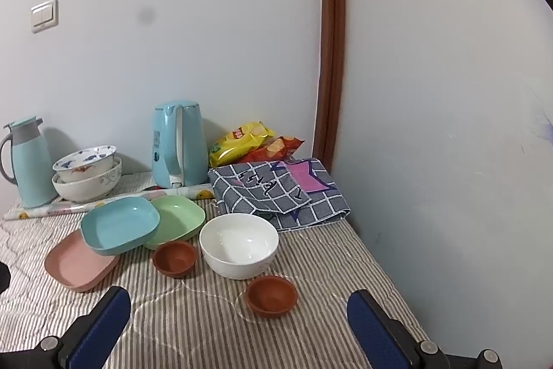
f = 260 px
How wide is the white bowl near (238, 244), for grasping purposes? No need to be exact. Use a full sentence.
To grasp the white bowl near (238, 244), the gripper must open about 118 mm.
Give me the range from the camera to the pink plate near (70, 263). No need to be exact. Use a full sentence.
The distance between the lens and the pink plate near (70, 263) is 407 mm.
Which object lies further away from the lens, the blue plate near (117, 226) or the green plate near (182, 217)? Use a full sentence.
In this photo, of the blue plate near (117, 226) and the green plate near (182, 217), the more distant one is the green plate.
